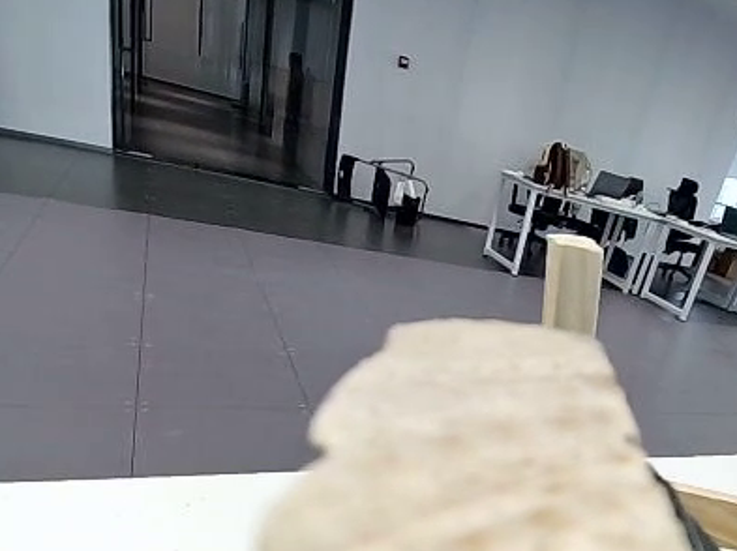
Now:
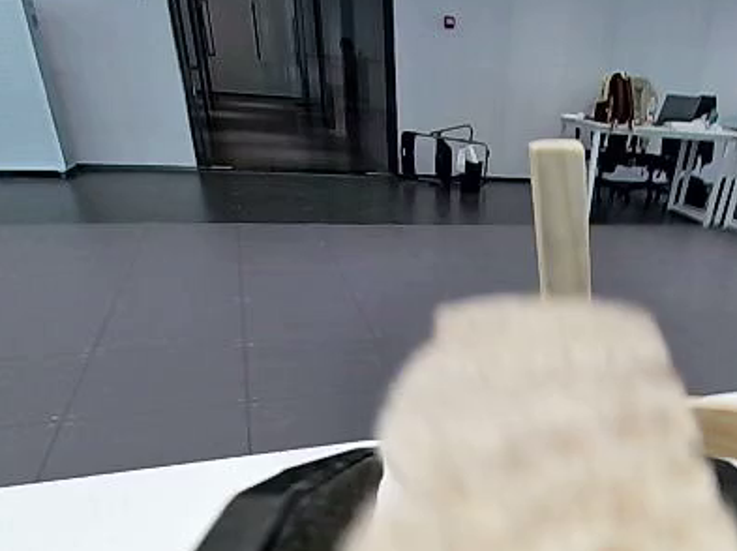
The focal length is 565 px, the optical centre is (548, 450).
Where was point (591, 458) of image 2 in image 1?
moved
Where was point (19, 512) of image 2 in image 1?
out of view
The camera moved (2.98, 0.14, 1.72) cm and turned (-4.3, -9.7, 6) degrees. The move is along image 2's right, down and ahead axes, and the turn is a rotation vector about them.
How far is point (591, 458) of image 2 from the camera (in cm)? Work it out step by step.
Same point in image 1: it moved, so can't triangulate
Depth by eye ≈ 6.8 cm
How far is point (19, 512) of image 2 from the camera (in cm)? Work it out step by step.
Same point in image 1: out of view, so can't triangulate
Depth by eye ≈ 35.3 cm
